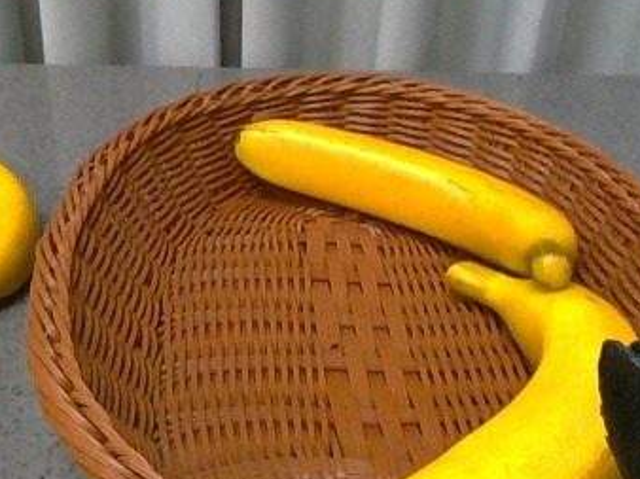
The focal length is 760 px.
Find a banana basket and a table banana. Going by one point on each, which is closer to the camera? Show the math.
Banana basket: at (256, 353), depth ≈ 32.3 cm
Table banana: at (408, 186), depth ≈ 38.3 cm
Comparison: 32.3 < 38.3
Closer: banana basket
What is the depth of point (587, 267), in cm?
33.6
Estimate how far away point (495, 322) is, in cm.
34.0
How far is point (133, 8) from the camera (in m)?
0.68
